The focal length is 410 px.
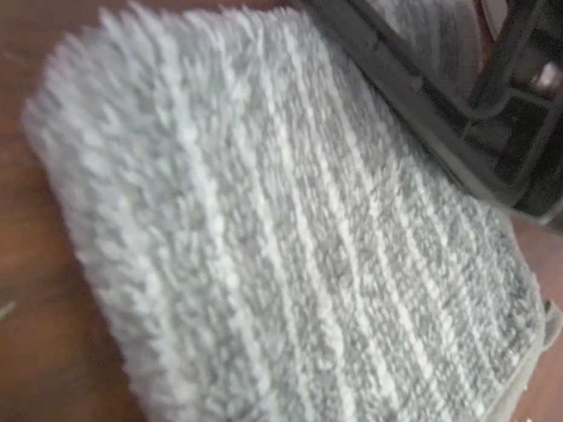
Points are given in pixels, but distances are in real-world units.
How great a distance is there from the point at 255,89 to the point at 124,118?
29mm

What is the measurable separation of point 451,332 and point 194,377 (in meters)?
0.081

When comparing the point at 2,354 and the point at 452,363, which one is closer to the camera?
the point at 2,354

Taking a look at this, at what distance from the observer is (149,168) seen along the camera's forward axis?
8.3 centimetres

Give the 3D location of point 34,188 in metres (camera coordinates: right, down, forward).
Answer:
(-0.048, -0.004, 0.092)

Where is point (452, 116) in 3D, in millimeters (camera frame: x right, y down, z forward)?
(43, -22, 98)

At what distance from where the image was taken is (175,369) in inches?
3.21

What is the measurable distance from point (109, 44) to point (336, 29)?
52 mm

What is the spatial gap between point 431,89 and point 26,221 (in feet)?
0.303

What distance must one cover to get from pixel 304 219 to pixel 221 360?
3.5 cm

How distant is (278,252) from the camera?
0.095 metres

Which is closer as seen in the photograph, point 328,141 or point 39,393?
point 39,393

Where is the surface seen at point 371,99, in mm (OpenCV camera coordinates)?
(26, -29, 113)

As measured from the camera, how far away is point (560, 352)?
0.203 metres

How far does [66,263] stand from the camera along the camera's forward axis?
0.092m

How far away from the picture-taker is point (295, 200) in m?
0.099

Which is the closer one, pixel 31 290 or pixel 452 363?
pixel 31 290

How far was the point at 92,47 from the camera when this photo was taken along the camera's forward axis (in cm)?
8.3

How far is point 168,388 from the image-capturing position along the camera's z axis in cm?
8.1

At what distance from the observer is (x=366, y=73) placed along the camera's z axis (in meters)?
0.105
